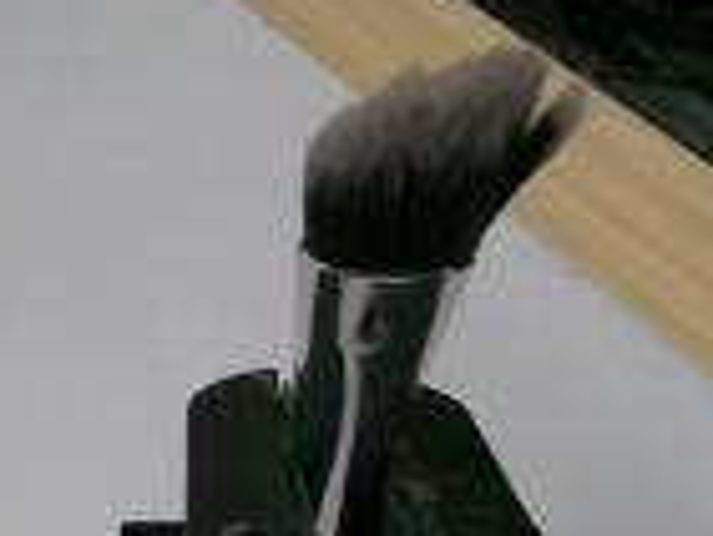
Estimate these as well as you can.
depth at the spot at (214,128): 48.8 cm
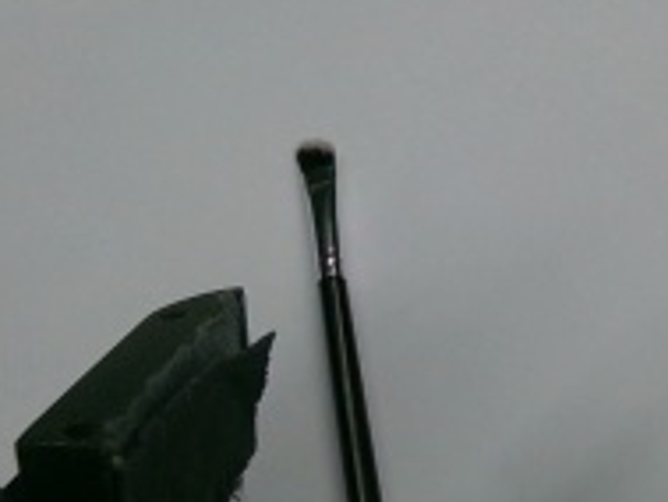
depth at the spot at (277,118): 25.0 cm
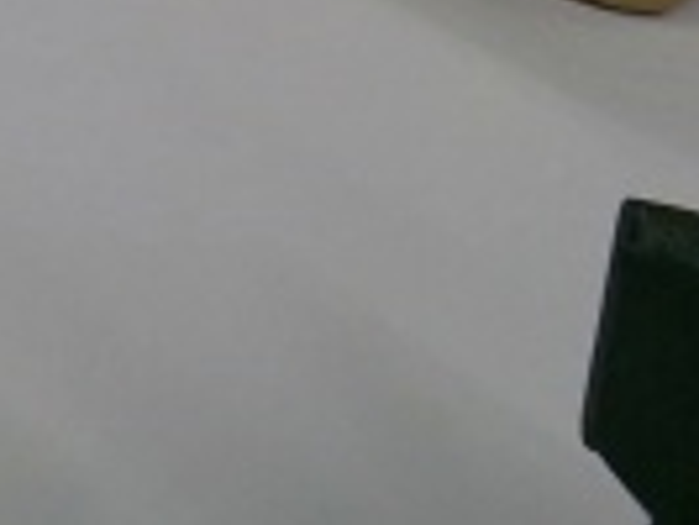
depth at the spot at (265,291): 20.5 cm
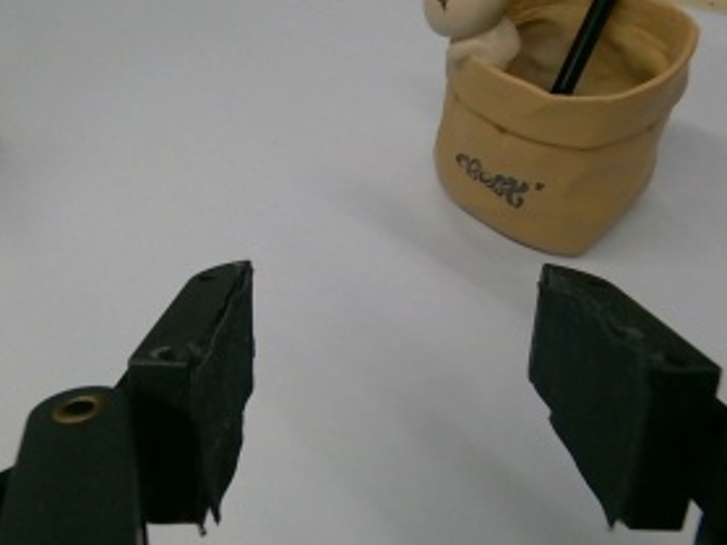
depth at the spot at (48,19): 44.3 cm
